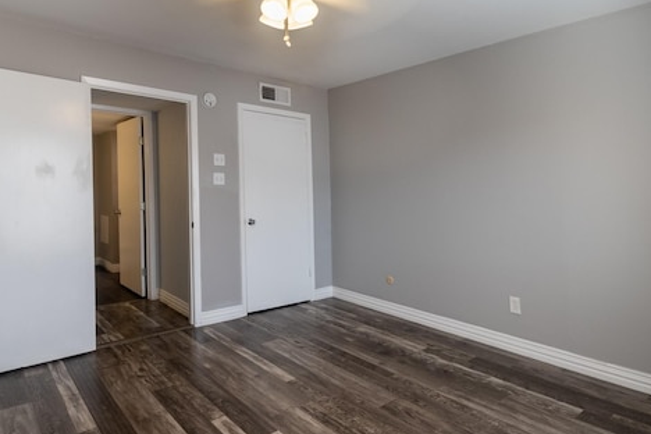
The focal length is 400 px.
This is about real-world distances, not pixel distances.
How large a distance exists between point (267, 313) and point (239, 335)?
0.66 m

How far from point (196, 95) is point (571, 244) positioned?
3.18 meters

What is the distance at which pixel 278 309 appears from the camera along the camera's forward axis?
4187 millimetres

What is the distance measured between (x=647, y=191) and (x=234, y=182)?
309 cm

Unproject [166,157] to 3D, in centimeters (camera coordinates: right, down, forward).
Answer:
(-174, -64, 425)

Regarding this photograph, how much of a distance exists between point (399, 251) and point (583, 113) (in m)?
1.81

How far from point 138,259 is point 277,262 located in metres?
1.81

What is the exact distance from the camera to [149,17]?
2649 mm

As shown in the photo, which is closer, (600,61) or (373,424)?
(373,424)

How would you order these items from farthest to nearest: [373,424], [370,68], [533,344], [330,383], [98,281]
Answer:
[98,281] → [370,68] → [533,344] → [330,383] → [373,424]

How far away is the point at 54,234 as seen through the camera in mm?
2689

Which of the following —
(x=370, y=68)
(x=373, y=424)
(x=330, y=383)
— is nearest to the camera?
(x=373, y=424)

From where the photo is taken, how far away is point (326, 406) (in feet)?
7.54

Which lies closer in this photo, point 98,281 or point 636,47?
point 636,47

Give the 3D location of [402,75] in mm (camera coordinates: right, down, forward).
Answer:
(705, -1324, 3930)

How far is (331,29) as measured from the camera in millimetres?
2964

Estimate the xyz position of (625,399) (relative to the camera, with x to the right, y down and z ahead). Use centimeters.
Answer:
(176, 109, 254)

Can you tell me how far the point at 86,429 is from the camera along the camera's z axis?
1.95m

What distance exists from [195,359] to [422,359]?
5.47ft

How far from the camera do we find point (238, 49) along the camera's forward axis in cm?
330

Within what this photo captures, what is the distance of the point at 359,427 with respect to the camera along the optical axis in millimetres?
2103

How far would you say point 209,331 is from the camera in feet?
11.4

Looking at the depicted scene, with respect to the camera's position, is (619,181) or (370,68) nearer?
(619,181)
